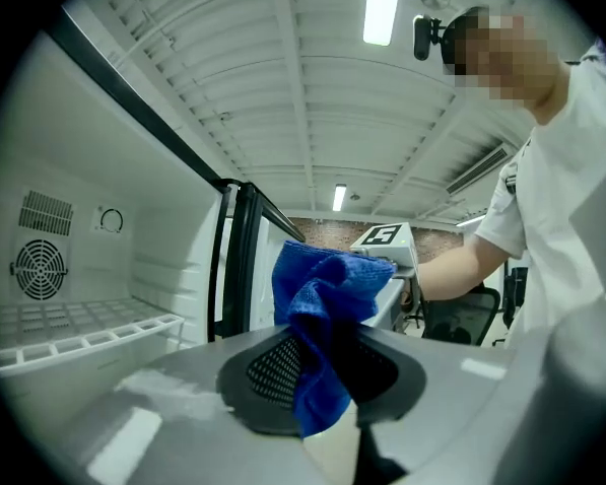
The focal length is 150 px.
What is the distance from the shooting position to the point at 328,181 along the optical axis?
303.5 cm

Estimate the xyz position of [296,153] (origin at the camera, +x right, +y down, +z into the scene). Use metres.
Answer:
(-0.117, -1.489, 2.367)

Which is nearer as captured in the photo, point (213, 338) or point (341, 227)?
point (213, 338)

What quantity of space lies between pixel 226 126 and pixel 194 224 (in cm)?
247.9

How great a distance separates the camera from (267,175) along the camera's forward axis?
10.038 ft

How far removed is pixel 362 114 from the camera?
1.442 meters

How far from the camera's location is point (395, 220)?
147.92 inches

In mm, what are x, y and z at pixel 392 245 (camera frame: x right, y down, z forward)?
(112, 3, 175)

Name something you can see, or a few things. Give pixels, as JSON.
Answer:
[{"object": "blue cloth", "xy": [325, 315]}]

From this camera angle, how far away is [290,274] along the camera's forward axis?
11.2 centimetres

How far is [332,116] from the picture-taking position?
1.558 meters

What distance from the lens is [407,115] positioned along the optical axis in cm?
126.8

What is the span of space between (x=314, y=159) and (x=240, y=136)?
125.6 cm

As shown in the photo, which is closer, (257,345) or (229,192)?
(257,345)

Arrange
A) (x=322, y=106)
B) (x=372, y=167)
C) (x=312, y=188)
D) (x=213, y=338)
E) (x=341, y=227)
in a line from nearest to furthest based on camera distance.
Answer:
(x=213, y=338)
(x=322, y=106)
(x=372, y=167)
(x=312, y=188)
(x=341, y=227)

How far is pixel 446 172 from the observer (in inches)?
76.17

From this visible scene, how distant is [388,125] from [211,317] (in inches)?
94.20

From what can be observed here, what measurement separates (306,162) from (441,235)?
4.282 m
